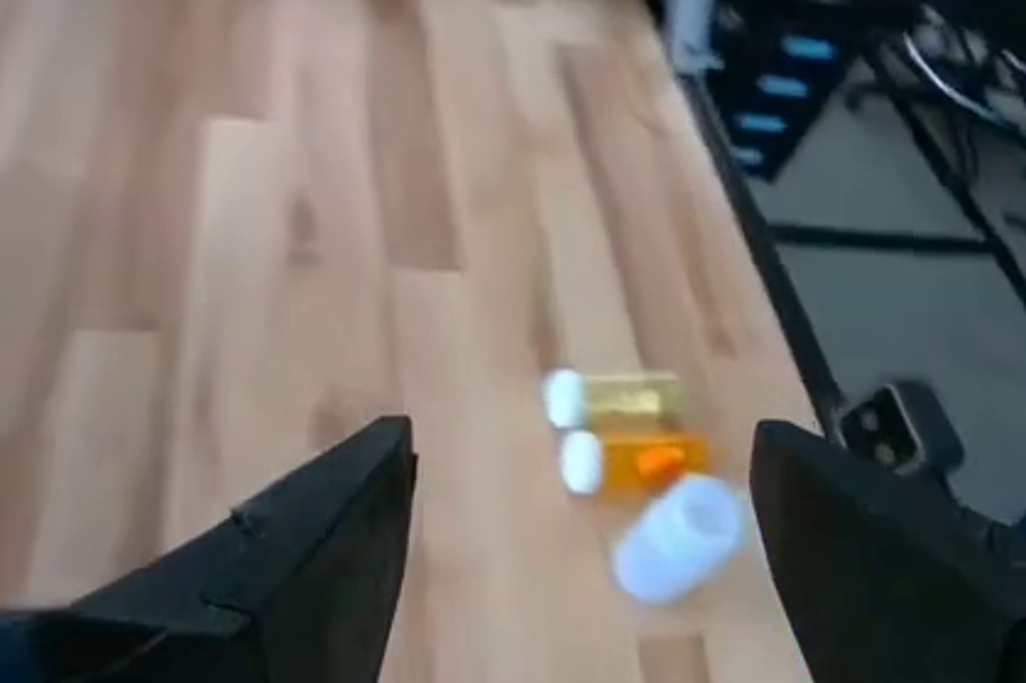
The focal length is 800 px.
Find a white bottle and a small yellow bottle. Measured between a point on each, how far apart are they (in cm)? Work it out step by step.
White bottle: at (681, 537), depth: about 30.0 cm
Small yellow bottle: at (610, 461), depth: about 36.9 cm
Difference in the image plane: about 2.6 cm
Depth difference = 36.9 - 30.0 = 6.9 cm
Straight-line distance = sqrt(difference in the image plane^2 + depth difference^2) = sqrt(2.6^2 + 6.9^2) = 7.4 cm
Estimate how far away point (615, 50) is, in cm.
59.3
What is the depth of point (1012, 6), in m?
2.460
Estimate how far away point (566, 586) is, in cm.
33.4
